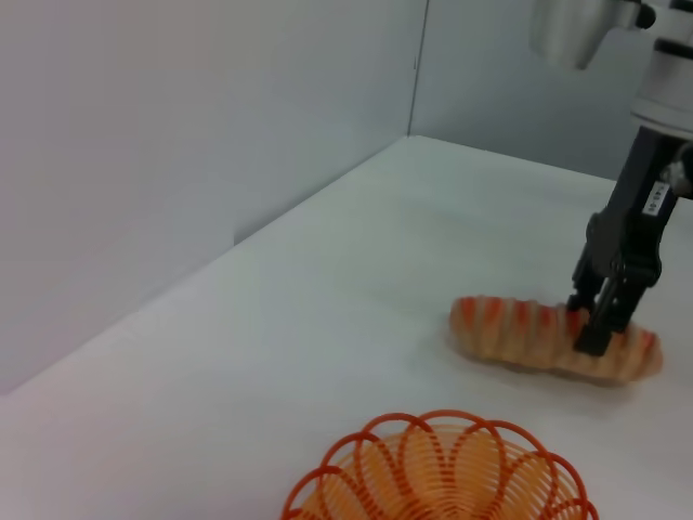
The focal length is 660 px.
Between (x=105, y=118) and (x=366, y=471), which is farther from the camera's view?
(x=105, y=118)

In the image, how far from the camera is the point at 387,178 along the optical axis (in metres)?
0.744

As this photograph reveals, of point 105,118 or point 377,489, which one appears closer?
point 377,489

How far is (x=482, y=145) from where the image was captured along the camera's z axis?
85.0 cm

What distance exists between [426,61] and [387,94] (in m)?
0.094

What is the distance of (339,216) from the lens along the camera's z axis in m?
0.653

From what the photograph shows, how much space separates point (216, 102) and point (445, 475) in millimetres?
312

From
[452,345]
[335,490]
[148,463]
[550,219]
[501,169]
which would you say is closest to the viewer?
[335,490]

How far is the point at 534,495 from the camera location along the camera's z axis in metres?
0.341

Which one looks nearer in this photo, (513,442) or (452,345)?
(513,442)

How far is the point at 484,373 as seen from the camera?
18.11 inches

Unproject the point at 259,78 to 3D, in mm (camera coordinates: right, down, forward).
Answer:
(-64, -149, 535)

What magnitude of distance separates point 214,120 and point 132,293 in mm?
143

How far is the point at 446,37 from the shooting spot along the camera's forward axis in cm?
80.3

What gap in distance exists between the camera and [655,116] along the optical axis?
0.344 meters

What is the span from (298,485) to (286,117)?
36.8 centimetres

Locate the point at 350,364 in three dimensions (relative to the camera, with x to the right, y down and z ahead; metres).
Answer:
(0.008, 0.070, 0.457)

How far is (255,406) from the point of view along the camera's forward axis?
0.416 meters

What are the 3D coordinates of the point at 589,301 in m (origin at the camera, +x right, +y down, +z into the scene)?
(0.168, 0.026, 0.447)

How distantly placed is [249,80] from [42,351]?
25.3 centimetres

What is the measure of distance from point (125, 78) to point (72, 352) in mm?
185

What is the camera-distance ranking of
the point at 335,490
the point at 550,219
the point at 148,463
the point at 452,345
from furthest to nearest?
the point at 550,219 > the point at 452,345 > the point at 148,463 > the point at 335,490

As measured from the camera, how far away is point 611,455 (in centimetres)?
40.1
